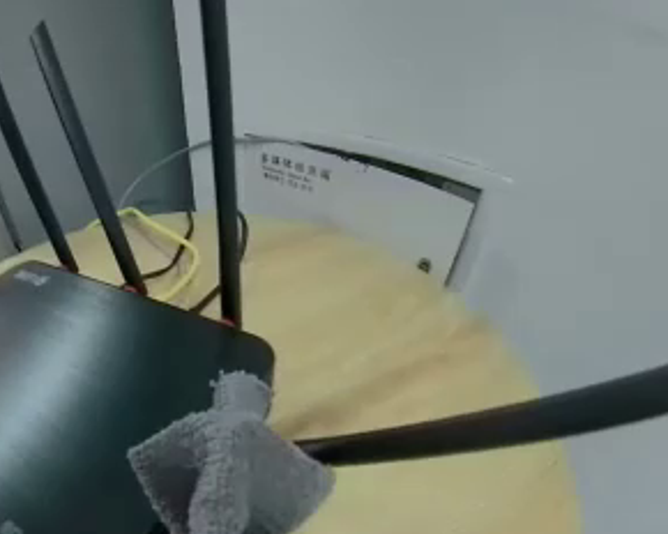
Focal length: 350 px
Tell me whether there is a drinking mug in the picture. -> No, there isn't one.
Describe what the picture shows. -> A black router with long antennas sits on a round, light wooden tabletop beside a piece of grey cloth, with cables behind it and a slightly open white panel in the wall.
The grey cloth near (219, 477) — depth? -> 0.086 m
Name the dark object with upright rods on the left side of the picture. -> It is a black Wi-Fi router with several antennas.
